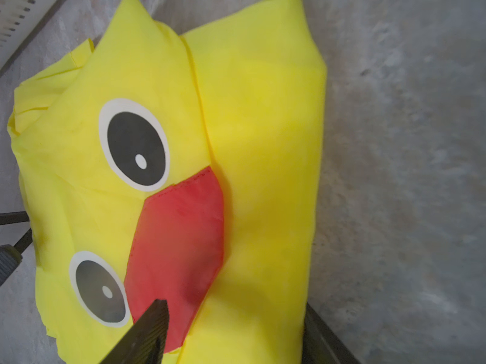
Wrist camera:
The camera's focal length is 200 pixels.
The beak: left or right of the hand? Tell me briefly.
Confirmed: left.

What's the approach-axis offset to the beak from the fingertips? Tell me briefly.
Estimated 19 millimetres.

